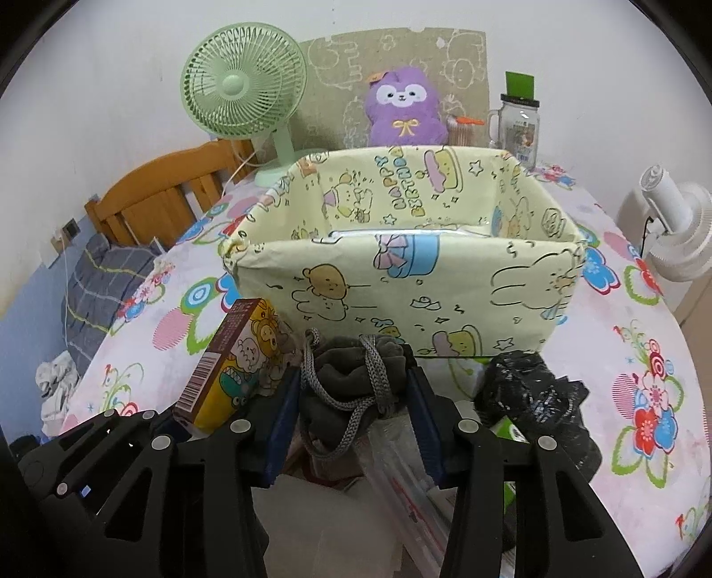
* **line length the yellow fabric bin at (401, 285) to the grey drawstring pouch at (352, 378):** 1.9 inches
* **line length point (444, 428) to point (344, 258):** 3.2 inches
* **line length point (313, 306) to point (285, 288):** 0.8 inches
* **line length point (375, 411) to point (519, 245):** 3.8 inches
* **point (444, 428) depth:** 3.0 inches
* **nearer of point (344, 258) and point (285, 288):** Point (344, 258)
* **the grey drawstring pouch at (352, 378) z-depth:** 4.5 inches
